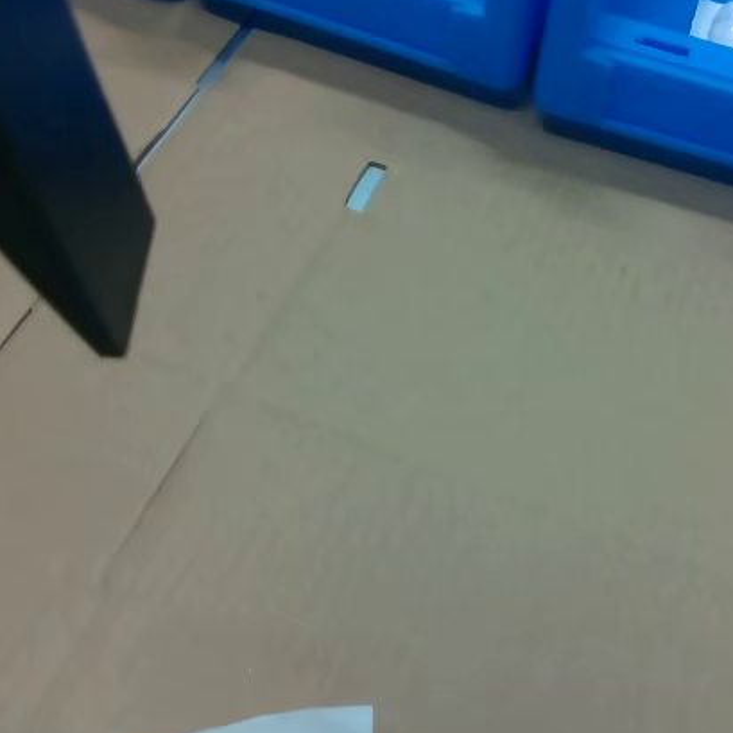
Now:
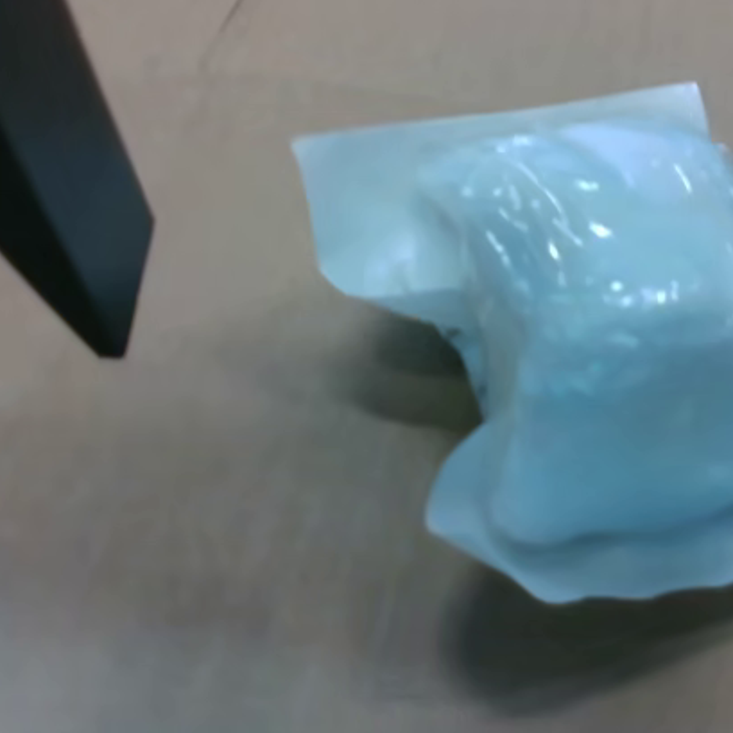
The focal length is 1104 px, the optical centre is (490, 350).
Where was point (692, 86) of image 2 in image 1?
[370, 711]
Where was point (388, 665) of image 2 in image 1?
out of view
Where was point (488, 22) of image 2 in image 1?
[298, 561]
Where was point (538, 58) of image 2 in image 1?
[320, 601]
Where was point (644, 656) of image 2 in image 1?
out of view
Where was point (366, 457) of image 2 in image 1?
out of view
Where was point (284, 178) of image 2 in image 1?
[131, 692]
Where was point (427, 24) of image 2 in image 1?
[259, 557]
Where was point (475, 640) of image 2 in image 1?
out of view
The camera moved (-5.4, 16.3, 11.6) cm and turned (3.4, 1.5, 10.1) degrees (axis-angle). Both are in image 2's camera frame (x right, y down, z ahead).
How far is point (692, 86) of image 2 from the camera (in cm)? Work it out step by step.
Match in image 1: (370, 711)
Lens distortion: small
Without the rotation = (370, 711) rotated by (-3.4, -1.5, -10.1) degrees = (411, 804)
Disparity in y = 804 - 86 = 718 px
Pixels from centre = 804 - 350 = 454 px
Depth = (focal length · move down - pixels from centre · move ahead) / disparity = (1104 · 16.3 - 454 · 11.6) / 718 = (17995.2 - 5266.4) / 718 = 12728.8 / 718 = 17.7 cm
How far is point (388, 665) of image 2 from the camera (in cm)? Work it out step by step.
Match in image 1: out of view, so can't triangulate
Depth ≈ 13.5 cm
